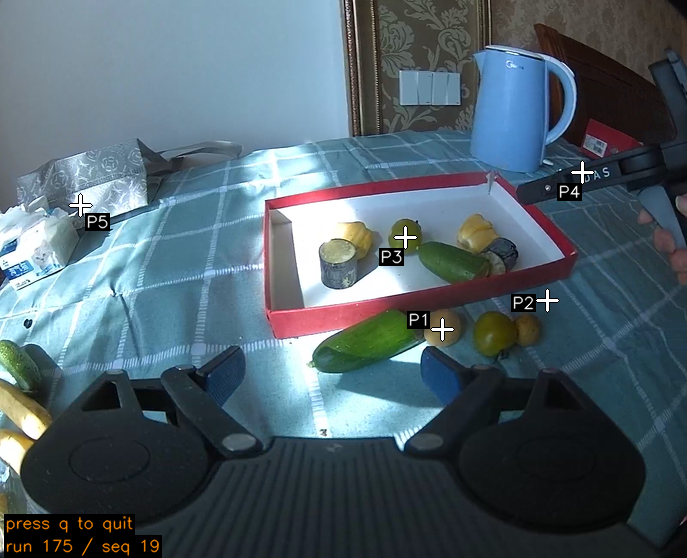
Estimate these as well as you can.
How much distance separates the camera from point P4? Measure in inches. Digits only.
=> 6.5
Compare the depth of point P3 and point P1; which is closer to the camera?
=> point P1
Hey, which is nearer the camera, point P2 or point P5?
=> point P2
